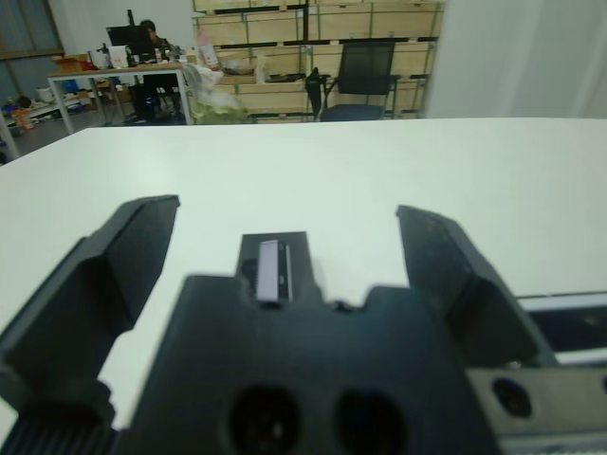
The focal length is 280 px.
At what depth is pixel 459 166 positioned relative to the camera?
1.240 feet

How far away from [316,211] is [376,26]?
2.776 m

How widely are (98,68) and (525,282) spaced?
3.105 m

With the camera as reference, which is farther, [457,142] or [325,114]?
[325,114]

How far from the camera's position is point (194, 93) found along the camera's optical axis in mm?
1970

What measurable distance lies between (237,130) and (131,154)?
209 mm

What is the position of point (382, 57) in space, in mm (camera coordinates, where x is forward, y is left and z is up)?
(2120, -726, 1305)

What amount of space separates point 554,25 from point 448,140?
2660 mm

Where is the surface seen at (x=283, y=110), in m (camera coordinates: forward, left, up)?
(2.400, 0.033, 1.018)

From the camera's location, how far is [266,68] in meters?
2.822

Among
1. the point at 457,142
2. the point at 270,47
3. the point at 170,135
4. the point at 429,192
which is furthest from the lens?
the point at 270,47

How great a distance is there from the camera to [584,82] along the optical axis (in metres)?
2.105

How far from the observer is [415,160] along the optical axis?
40.2 centimetres

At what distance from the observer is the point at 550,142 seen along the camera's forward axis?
0.449 meters

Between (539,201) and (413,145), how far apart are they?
206 mm

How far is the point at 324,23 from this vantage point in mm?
2456

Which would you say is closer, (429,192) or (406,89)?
(429,192)

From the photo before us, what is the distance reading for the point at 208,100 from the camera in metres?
1.972

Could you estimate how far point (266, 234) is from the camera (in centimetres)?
21.9

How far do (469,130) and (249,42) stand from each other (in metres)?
2.845

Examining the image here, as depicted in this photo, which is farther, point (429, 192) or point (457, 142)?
point (457, 142)

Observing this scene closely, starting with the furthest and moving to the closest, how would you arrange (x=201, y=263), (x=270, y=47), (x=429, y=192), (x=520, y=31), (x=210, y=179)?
(x=270, y=47) → (x=520, y=31) → (x=210, y=179) → (x=429, y=192) → (x=201, y=263)

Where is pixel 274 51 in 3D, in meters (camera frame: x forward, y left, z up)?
(2.726, 0.121, 1.731)
